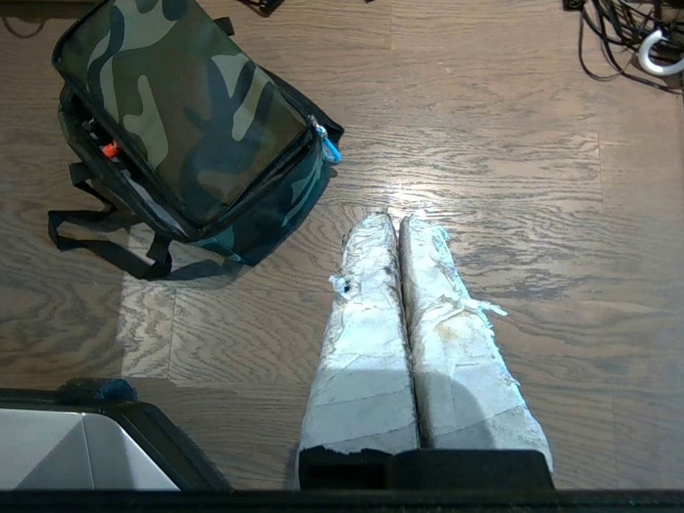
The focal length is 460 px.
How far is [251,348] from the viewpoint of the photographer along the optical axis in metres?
0.611

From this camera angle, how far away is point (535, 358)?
59.4 centimetres

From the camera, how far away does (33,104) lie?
69.4 centimetres

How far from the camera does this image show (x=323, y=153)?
1.811 feet

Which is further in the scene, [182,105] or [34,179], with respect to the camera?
[34,179]

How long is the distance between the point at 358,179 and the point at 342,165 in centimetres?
3.2

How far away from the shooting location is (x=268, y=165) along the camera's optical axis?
49.9cm

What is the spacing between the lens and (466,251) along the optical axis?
624mm

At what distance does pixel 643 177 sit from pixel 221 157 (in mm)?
569

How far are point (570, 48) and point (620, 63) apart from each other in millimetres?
76

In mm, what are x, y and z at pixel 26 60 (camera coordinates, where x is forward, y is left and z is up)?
(709, 477, 295)

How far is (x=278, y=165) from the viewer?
49.9 centimetres

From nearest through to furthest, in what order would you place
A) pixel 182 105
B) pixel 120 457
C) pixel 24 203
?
pixel 120 457 < pixel 182 105 < pixel 24 203

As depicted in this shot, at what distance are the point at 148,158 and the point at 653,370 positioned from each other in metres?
0.671

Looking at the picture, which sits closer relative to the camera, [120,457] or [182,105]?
[120,457]

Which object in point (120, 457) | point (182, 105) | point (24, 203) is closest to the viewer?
point (120, 457)

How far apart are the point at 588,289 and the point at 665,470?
0.245m

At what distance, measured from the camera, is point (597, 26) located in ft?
2.228

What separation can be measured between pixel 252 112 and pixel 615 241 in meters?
0.503

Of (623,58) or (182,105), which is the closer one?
(182,105)

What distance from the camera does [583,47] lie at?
67.6 cm

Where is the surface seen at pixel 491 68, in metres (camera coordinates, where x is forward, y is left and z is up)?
(0.676, -0.221, 0.279)

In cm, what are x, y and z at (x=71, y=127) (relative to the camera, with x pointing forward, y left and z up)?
(54.0, 31.1, 14.8)
